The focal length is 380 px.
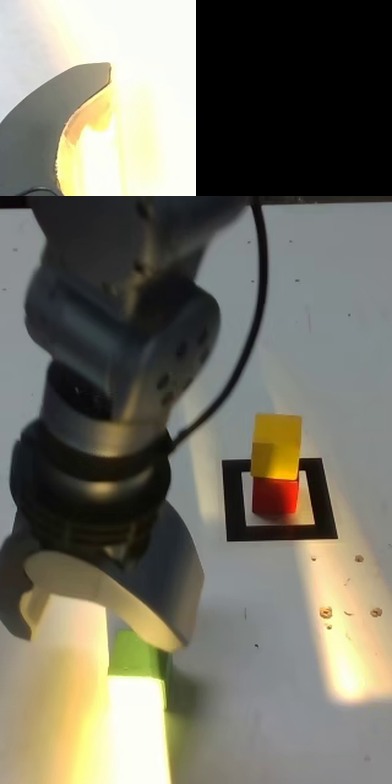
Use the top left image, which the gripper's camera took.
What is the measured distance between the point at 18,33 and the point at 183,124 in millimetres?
107

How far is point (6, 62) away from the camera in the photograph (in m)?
0.231

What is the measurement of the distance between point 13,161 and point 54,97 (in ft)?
0.076

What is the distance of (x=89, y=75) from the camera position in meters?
0.108

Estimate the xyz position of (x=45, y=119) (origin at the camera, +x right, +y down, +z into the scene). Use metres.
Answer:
(-0.012, 0.005, 0.092)

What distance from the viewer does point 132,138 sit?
0.232 m

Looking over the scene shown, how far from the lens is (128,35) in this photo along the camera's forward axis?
195mm

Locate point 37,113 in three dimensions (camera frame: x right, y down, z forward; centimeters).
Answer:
(-1.5, 0.4, 9.5)

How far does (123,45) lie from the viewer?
0.199m

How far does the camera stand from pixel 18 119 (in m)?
0.094

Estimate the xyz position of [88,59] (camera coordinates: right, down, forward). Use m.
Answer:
(-0.005, -0.021, 0.211)

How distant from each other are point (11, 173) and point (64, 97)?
27mm

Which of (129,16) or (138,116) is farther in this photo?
(138,116)

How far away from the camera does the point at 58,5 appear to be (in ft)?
0.651

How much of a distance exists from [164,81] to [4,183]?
13.9cm

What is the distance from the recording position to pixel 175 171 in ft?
0.771

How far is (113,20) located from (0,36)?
0.071m

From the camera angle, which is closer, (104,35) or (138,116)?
(104,35)

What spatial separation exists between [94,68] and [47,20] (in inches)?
4.06

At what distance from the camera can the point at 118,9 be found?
0.189 metres
